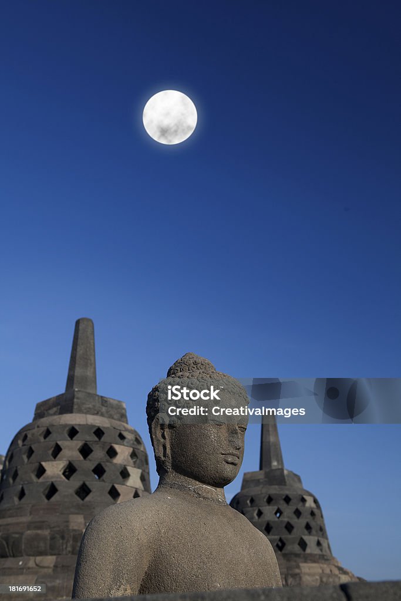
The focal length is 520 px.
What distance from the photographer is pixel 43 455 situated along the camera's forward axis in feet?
41.3

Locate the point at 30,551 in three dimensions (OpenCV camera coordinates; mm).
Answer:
(-3680, 5425, 11289)

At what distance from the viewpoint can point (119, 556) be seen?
3.08 metres

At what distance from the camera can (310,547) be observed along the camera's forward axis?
1969 cm

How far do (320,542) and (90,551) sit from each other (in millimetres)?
19530

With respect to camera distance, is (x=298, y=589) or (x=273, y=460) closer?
(x=298, y=589)

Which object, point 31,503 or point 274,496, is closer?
point 31,503

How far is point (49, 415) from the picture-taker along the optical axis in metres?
13.7

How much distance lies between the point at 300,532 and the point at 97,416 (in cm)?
1078

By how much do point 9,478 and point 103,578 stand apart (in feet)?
36.8

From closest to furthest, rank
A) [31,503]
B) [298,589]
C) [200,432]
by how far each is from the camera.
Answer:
[298,589], [200,432], [31,503]

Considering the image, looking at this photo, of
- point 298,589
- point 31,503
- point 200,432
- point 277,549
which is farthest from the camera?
point 277,549

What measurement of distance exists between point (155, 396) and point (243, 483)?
19.6m

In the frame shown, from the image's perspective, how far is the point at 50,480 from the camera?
12.2 m

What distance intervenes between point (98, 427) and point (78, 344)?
2816 millimetres

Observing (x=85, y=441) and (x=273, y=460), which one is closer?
(x=85, y=441)

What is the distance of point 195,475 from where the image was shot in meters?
3.77

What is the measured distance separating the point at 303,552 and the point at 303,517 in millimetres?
1284

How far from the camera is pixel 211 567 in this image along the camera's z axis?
3.22 m

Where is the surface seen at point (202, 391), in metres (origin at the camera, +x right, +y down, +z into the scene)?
(0.02, 0.69, 3.96)

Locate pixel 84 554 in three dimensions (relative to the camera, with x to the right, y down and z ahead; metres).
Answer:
(-0.69, 1.52, 3.11)

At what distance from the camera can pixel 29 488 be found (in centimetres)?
1222

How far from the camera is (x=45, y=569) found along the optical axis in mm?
10992
